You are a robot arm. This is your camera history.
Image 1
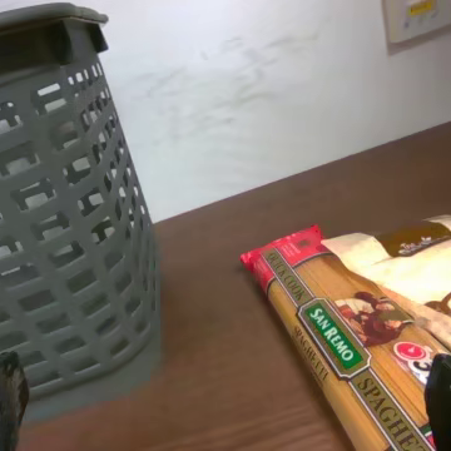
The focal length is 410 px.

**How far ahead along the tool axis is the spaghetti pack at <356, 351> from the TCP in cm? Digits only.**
13.7

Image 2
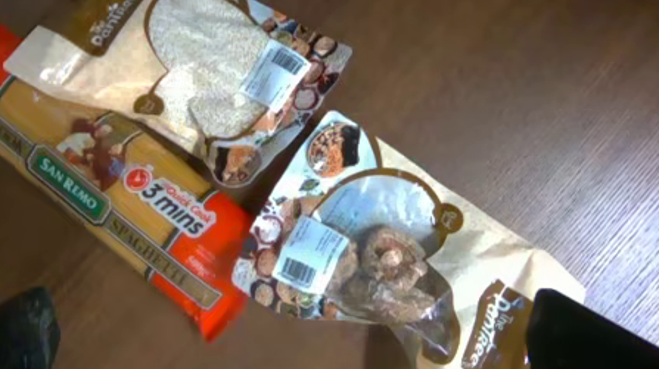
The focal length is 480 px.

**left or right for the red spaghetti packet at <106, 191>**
left

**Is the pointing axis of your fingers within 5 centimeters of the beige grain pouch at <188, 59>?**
no

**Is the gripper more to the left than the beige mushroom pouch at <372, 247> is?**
yes

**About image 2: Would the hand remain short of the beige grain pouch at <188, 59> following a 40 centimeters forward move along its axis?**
no

